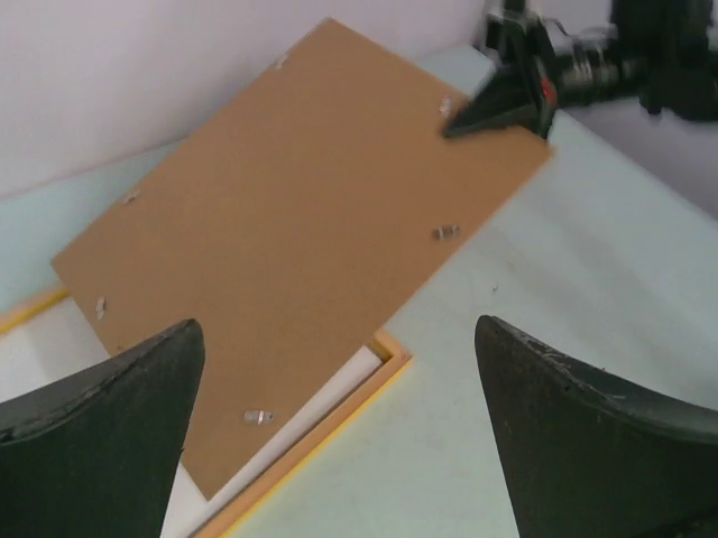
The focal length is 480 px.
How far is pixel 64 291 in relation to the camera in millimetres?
534

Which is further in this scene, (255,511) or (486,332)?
(255,511)

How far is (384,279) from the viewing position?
1.291 ft

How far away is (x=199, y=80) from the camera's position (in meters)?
0.678

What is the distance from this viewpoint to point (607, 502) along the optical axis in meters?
0.079

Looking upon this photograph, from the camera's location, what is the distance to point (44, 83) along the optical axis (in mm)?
556

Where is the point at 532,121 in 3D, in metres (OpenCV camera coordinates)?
(0.149, -0.127, 0.421)

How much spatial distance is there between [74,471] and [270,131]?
1.429ft

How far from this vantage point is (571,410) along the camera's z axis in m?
0.090

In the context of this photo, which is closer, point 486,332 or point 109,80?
point 486,332

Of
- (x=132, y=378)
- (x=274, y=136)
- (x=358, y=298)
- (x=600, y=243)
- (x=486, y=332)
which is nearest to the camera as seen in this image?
(x=132, y=378)

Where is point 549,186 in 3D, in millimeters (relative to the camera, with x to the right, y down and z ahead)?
(277, -120, 714)

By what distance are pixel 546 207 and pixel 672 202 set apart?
19.7cm

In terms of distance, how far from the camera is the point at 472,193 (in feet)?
1.341

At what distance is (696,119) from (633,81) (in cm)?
6.3

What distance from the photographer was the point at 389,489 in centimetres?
45.5

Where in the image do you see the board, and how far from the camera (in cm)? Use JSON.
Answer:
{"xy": [298, 213], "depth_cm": 43.4}

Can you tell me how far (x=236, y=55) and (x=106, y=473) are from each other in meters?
0.698
